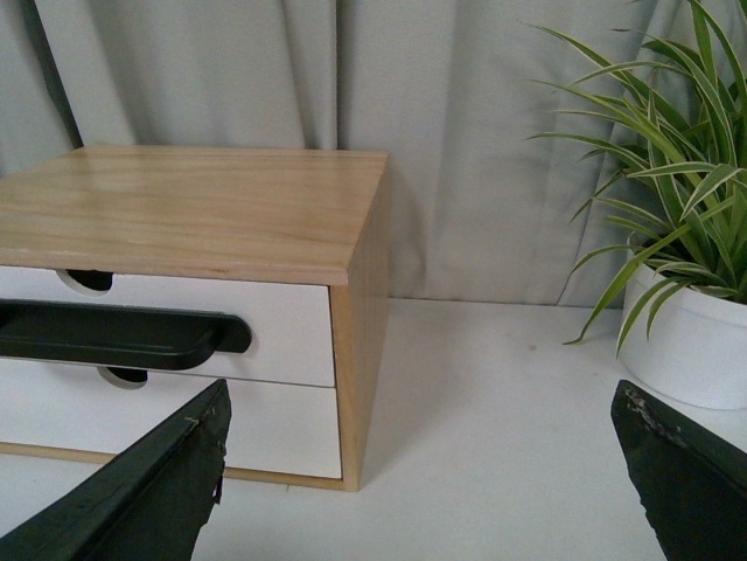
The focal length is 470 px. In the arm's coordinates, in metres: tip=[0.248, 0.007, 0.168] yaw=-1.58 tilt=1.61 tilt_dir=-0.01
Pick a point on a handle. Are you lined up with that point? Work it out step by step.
Handle: pixel (118, 333)
Going straight down, the gripper lands: below the image
Offset right in the image ≈ -0.167 m
Offset up in the image ≈ 0.160 m
Image right, in the arm's axes = (cos(yaw), sin(yaw)) = (cos(-1.58), sin(-1.58)) = (-0.009, -1.000)
Image up, in the arm's axes = (-sin(yaw), cos(yaw)) = (1.000, -0.009)
Move = offset right × image right + offset up × image up = -0.167 × (-0.009, -1.000) + 0.160 × (1.000, -0.009) = (0.162, 0.166) m
Target = tip + move = (0.248, 0.007) + (0.162, 0.166) = (0.410, 0.173) m
Length of the move = √(0.162² + 0.166²) = 0.232 m
Lined up (within 0.02 m)? 0.232 ≥ 0.02, so no
